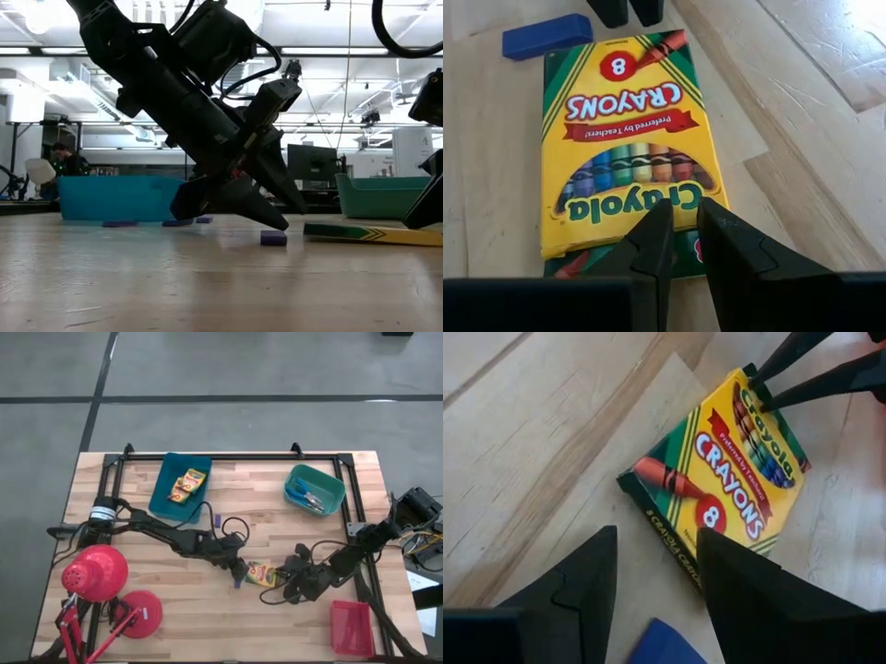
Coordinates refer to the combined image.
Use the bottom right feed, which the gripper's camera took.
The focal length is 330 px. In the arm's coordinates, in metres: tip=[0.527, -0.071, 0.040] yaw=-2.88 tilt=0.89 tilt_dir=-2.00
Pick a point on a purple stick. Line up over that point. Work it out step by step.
Purple stick: at (665, 644)
Where the gripper would land: (632, 543)
Error right in the picture ≈ 0.013 m
Error up in the picture ≈ -0.034 m
Picture right, in the arm's axes = (cos(yaw), sin(yaw)) = (cos(-2.88), sin(-2.88)) = (-0.966, -0.259)
Picture up, in the arm's axes = (-sin(yaw), cos(yaw)) = (0.259, -0.966)
Move = error right × picture right + error up × picture up = 0.013 × (-0.966, -0.259) + (-0.034) × (0.259, -0.966) = (-0.021, 0.029) m
Goal = tip + move = (0.527, -0.071) + (-0.021, 0.029) = (0.506, -0.042) m
Distance to move = √((-0.021)² + 0.029²) = 0.036 m
Lined up to begin with (within 0.02 m)? 0.036 ≥ 0.02, so no
